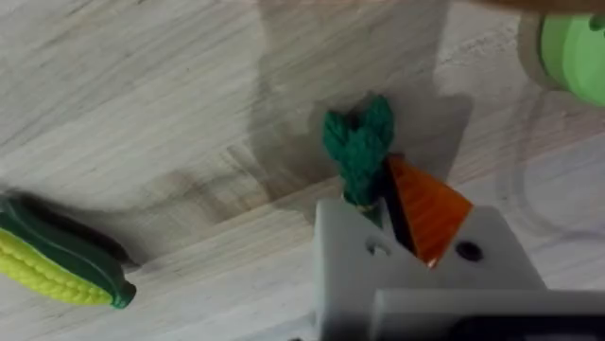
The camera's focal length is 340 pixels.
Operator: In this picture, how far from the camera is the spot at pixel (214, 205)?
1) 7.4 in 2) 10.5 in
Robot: 1
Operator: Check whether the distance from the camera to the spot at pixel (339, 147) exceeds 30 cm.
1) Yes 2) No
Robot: 2
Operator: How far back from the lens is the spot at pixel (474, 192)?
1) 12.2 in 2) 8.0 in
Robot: 2
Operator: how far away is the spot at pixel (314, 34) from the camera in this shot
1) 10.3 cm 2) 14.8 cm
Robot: 2
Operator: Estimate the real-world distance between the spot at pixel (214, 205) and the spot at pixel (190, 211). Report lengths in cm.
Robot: 1.4 cm.
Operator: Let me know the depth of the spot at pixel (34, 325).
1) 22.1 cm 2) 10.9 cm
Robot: 1
